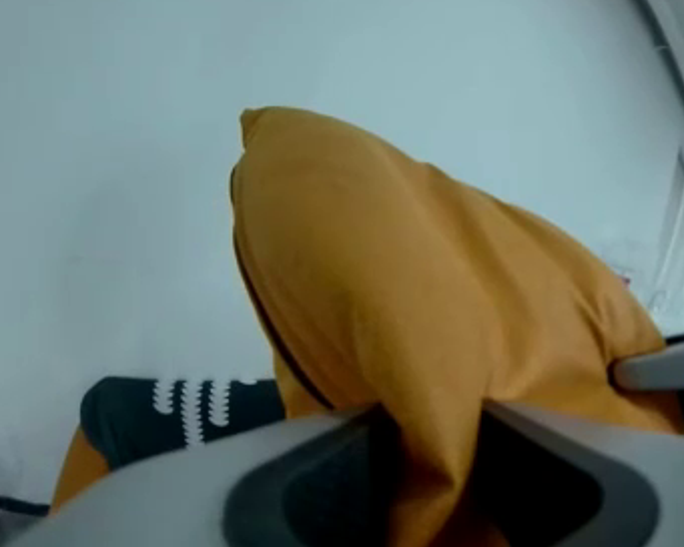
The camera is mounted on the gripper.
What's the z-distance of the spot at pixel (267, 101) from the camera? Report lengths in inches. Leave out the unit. 27.4
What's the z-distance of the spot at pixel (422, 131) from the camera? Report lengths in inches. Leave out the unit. 33.2
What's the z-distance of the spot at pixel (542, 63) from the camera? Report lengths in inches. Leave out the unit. 34.5
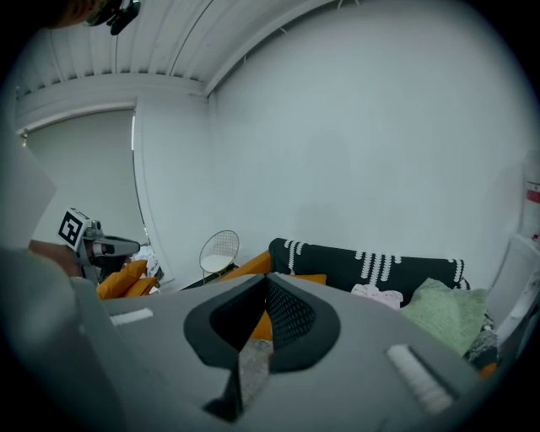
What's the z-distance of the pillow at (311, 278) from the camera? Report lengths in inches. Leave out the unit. 38.4
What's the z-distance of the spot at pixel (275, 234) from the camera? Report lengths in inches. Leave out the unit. 54.8
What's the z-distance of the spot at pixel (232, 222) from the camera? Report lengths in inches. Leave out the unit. 72.8
